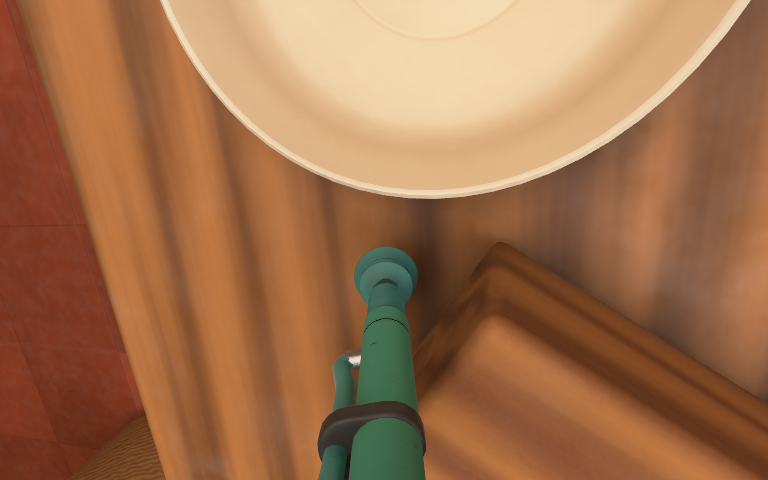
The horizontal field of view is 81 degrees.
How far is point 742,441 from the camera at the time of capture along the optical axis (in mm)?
173

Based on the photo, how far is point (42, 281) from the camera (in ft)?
5.456

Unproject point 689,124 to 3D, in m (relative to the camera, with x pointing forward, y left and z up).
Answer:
(0.200, -0.137, 0.052)

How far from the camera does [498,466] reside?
0.583ft

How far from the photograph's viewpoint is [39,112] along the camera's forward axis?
141.2cm

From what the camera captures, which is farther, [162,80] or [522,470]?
[162,80]

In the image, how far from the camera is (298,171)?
0.845 ft

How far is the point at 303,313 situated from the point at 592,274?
0.566 feet

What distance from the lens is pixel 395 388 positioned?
12.4 centimetres

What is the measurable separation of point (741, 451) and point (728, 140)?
0.128 metres

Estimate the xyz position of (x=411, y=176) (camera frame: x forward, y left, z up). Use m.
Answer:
(0.193, -0.012, 0.027)

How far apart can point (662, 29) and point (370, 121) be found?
122mm

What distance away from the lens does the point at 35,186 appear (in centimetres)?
151.8

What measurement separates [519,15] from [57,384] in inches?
89.38

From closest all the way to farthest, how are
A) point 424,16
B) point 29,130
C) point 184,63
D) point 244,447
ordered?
point 424,16
point 184,63
point 244,447
point 29,130

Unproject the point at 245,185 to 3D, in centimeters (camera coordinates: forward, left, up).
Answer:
(26.9, 8.3, 3.3)

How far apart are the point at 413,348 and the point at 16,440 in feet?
8.560

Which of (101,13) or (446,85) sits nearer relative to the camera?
(446,85)

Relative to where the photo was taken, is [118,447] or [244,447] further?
[118,447]

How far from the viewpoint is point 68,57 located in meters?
0.272

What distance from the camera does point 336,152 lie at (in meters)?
0.201

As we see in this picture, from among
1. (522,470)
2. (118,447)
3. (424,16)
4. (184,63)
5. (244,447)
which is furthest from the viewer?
(118,447)

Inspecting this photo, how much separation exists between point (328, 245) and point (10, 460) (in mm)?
2750
